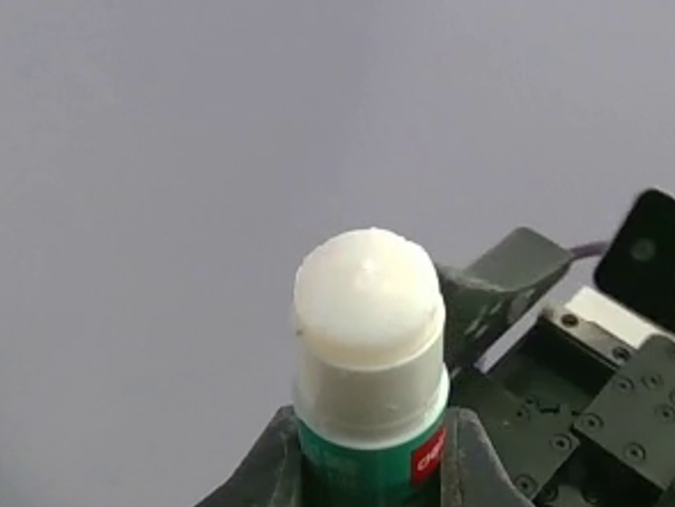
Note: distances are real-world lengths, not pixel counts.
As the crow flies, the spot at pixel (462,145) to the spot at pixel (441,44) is 8.1 cm.
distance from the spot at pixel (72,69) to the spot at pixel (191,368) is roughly 26.0 cm
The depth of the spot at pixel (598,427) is 25.5 cm.
